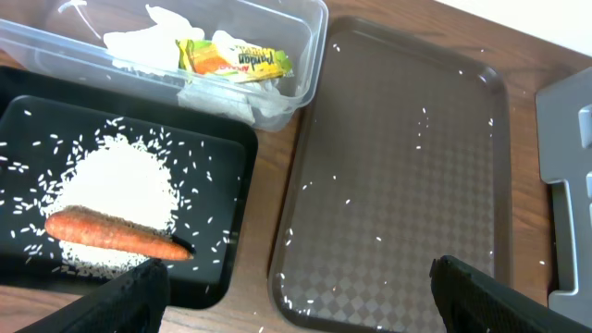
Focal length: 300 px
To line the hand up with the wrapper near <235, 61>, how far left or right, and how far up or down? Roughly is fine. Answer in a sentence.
Correction is 70mm to the left and 31mm up.

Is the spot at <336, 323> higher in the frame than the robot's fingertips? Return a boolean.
False.

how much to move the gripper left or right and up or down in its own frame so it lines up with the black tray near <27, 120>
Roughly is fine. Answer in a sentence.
Move the gripper 282mm to the left and 20mm down.

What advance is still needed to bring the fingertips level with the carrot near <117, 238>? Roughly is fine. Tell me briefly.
The carrot near <117, 238>: 152mm.

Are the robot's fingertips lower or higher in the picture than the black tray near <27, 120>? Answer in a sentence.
In the picture, the robot's fingertips appear lower than the black tray near <27, 120>.

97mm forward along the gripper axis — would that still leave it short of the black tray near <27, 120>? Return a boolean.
true

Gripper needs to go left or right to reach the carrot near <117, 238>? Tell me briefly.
Left for the carrot near <117, 238>.

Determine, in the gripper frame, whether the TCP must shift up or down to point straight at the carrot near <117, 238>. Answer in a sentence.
For pointing at the carrot near <117, 238>, the required vertical shift in the gripper's frame is down.

